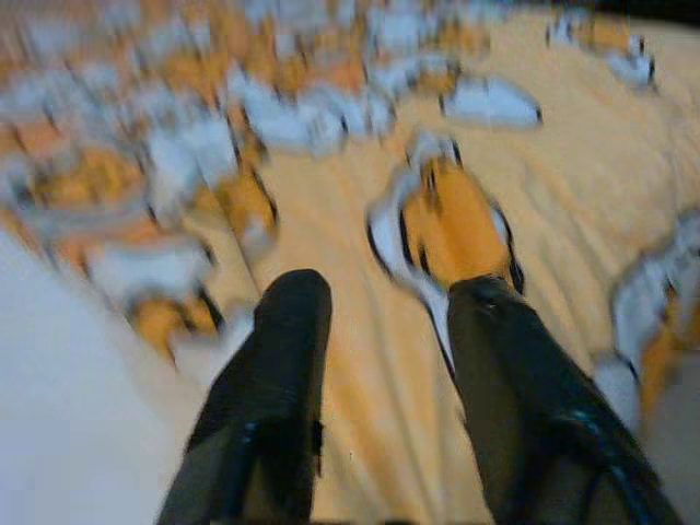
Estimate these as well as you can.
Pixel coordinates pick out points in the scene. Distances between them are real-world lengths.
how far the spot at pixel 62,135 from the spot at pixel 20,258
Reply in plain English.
My estimate is 203 mm.
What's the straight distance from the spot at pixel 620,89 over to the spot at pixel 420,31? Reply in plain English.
It's about 332 mm.
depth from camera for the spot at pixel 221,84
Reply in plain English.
Looks like 604 mm.
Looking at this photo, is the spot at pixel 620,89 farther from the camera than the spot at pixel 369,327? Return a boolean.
true
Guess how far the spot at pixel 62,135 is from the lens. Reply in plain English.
It's roughly 521 mm from the lens.
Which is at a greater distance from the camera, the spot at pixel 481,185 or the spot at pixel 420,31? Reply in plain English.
The spot at pixel 420,31, it's more distant.
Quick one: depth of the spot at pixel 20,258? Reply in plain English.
About 389 mm.
